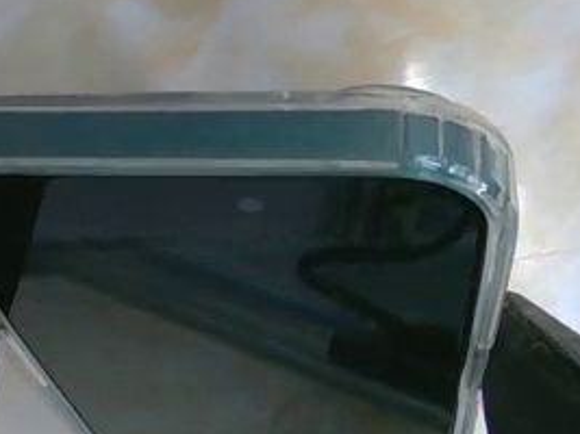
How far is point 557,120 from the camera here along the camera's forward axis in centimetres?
21.0

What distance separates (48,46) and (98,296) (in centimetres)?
8.7

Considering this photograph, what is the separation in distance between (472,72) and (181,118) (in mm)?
111

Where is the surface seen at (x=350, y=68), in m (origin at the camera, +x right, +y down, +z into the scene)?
(0.013, -0.032, 0.204)

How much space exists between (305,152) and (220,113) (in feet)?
0.036

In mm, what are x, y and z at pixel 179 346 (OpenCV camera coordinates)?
(-17, 19, 139)

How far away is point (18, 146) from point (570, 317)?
0.154 m

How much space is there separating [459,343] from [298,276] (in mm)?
27

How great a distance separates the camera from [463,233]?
0.119 m

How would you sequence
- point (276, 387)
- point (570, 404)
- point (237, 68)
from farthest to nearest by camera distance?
point (237, 68), point (276, 387), point (570, 404)

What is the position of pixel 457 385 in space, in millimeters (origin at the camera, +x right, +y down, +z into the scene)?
(25, 25, 144)

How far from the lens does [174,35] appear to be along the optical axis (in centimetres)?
19.9

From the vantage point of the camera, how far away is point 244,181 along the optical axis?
0.371 feet

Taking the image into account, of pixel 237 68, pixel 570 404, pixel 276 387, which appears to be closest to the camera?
pixel 570 404

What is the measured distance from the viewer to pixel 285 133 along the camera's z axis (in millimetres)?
109

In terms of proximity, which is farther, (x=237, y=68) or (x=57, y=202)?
(x=237, y=68)

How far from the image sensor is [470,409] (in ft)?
0.491

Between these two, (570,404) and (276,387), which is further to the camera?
(276,387)

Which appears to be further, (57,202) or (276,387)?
(276,387)

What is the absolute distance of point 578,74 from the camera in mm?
207

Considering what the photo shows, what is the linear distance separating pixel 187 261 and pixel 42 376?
0.127 ft

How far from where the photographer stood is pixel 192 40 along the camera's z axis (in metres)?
0.200

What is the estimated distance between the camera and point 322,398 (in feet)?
0.481
